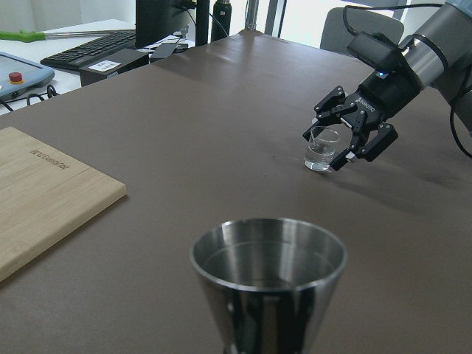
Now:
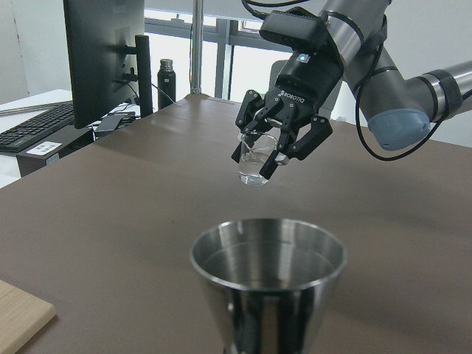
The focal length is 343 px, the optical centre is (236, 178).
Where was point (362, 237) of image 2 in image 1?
[414, 171]
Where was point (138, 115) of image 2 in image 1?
[192, 46]
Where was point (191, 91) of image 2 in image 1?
[246, 26]
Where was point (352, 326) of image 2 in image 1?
[399, 239]
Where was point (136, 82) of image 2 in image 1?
[194, 10]
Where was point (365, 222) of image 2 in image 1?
[418, 158]
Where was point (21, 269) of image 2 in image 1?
[93, 156]
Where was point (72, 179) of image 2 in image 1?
[134, 91]
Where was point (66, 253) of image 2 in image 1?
[132, 149]
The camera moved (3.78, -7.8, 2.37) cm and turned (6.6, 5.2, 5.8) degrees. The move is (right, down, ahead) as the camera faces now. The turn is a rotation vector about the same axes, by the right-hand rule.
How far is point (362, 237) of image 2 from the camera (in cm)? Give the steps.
Same point in image 1: (414, 171)
Lens distortion: small
With the camera's turn undone = (414, 171) rotated by (-6.6, -5.2, -5.8) degrees = (377, 194)
Parallax in y = 194 − 237 = -43 px
Pixels from centre = 194 − 178 = 16 px
Depth = (focal length × move down − pixels from centre × move ahead) ÷ parallax = (343 × (-7.8) − 16 × 2.37) ÷ (-43) = (-2675.4 − 37.92) ÷ (-43) = -2713.32 ÷ (-43) = 63.1 cm
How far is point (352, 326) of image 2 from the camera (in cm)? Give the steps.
Same point in image 1: (399, 239)
Lens distortion: small
With the camera's turn undone = (399, 239) rotated by (-6.6, -5.2, -5.8) degrees = (373, 262)
Parallax in y = 262 − 326 = -64 px
Pixels from centre = 262 − 178 = 84 px
Depth = (focal length × move down − pixels from centre × move ahead) ÷ parallax = (343 × (-7.8) − 84 × 2.37) ÷ (-64) = (-2675.4 − 199.08) ÷ (-64) = -2874.48 ÷ (-64) = 44.9 cm
